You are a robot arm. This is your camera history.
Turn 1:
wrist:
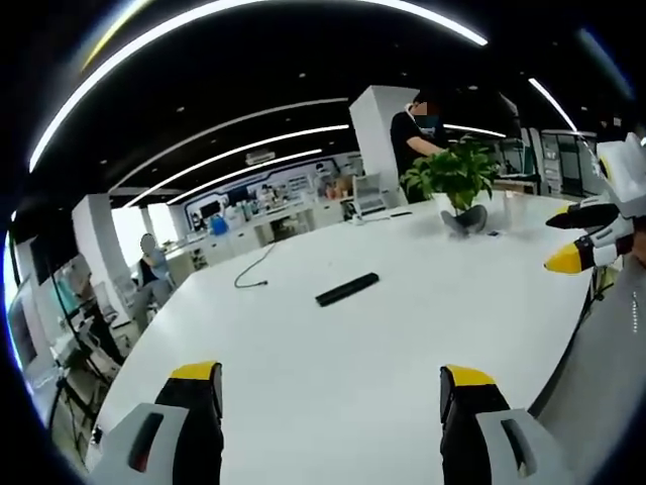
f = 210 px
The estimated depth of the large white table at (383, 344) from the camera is 0.299 metres.
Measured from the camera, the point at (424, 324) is 0.310 metres away.
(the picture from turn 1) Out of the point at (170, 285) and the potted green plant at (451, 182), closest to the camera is the potted green plant at (451, 182).
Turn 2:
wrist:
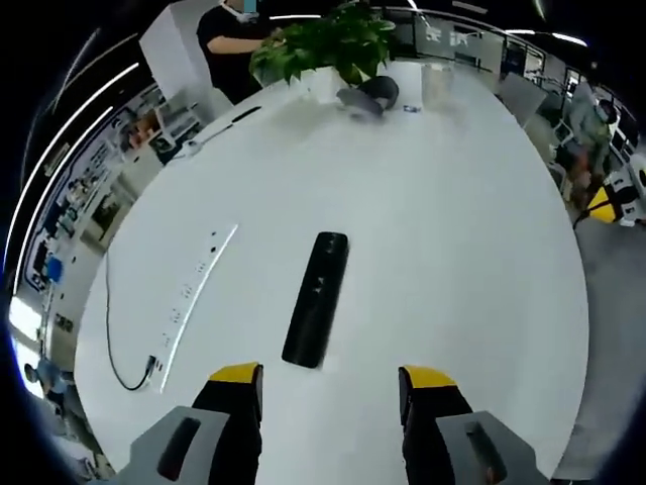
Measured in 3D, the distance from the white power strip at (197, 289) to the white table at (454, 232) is 0.357 metres.
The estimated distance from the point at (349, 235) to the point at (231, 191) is 0.250 metres.
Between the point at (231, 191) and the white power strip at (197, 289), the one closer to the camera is the white power strip at (197, 289).
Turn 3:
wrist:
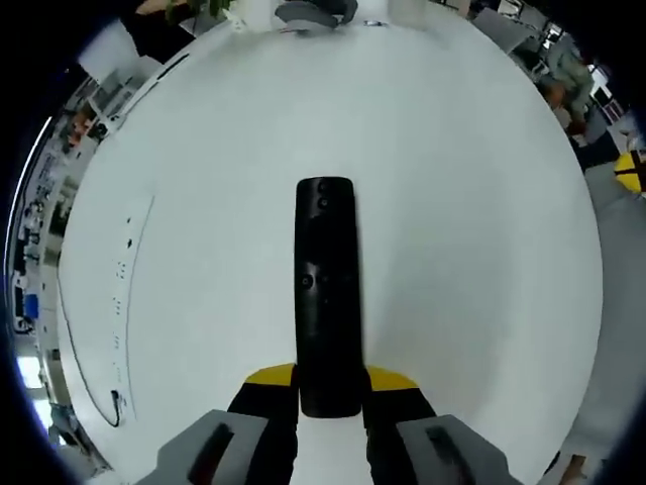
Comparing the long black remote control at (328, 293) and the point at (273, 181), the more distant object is the point at (273, 181).
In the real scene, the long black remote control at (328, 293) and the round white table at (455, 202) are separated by 0.114 metres, point to point.
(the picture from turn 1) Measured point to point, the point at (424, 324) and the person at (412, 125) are 1.475 metres apart.
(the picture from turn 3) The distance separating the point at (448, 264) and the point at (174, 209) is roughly 0.237 metres.
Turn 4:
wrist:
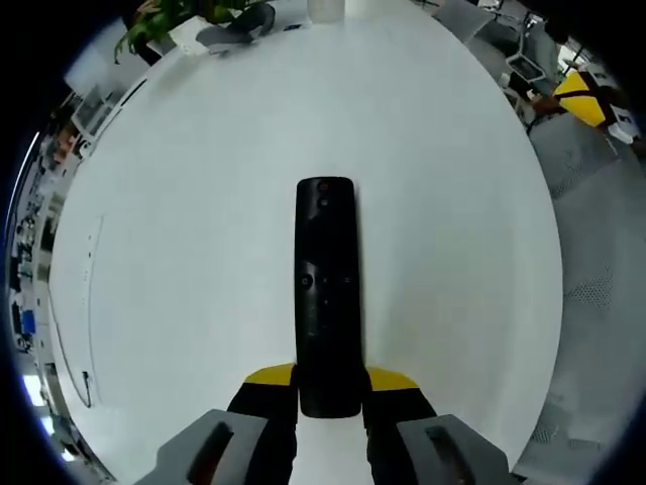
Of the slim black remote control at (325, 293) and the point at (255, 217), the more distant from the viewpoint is the point at (255, 217).
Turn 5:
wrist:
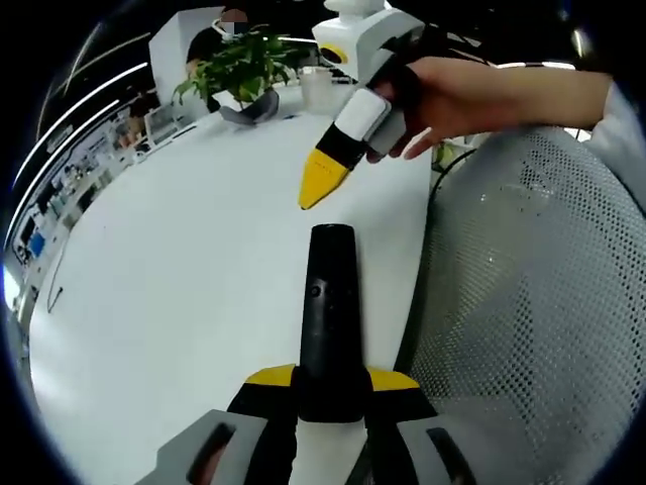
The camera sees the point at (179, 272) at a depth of 0.179 metres.
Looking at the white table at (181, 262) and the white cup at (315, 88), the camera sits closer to the white table.
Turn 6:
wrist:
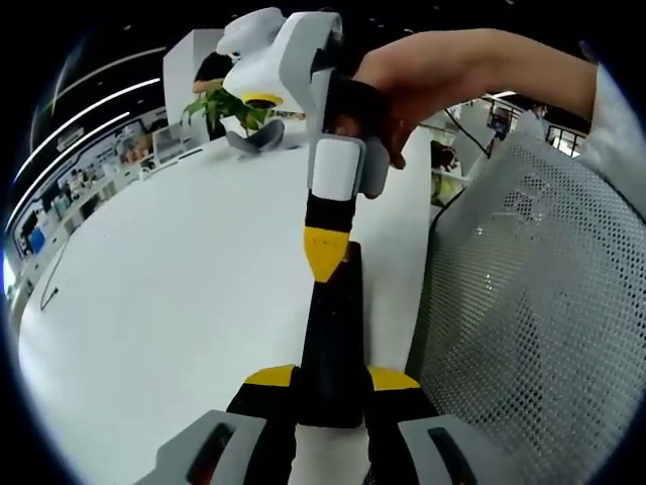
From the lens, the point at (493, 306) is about 0.108 metres away.
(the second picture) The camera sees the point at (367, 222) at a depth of 0.263 metres.
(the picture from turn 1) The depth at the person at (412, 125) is 1.237 metres.
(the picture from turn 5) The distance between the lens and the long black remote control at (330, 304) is 0.122 metres.
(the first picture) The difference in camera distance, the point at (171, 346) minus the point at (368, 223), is -0.654 metres.
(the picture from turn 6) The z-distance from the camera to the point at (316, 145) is 0.093 metres.
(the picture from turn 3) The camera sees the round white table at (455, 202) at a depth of 0.137 metres.
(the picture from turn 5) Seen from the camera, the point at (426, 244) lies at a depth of 0.202 metres.
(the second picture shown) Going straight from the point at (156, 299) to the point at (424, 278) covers 0.406 metres.
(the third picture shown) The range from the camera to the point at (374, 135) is 0.152 metres.
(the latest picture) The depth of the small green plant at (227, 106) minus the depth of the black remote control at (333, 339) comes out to 0.312 metres.
